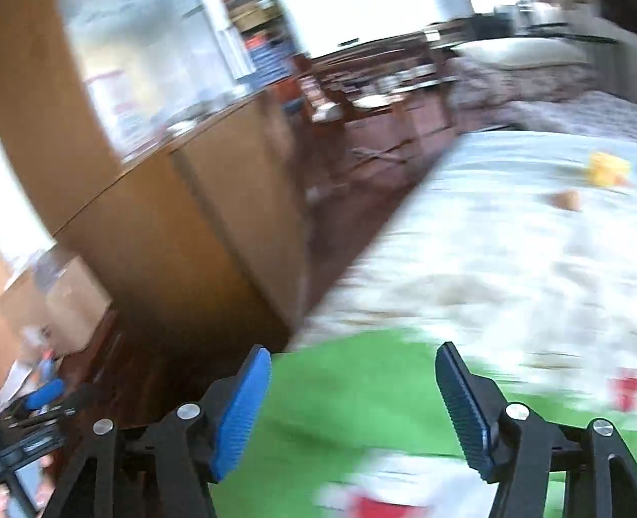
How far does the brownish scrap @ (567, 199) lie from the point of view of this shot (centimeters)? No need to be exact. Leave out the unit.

26

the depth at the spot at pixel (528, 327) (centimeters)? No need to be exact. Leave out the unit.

18

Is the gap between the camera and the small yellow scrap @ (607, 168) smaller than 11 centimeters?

no

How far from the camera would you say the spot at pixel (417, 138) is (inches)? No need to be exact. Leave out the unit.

77

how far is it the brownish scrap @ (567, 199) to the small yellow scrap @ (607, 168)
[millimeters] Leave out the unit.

81

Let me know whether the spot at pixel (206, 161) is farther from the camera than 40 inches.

no

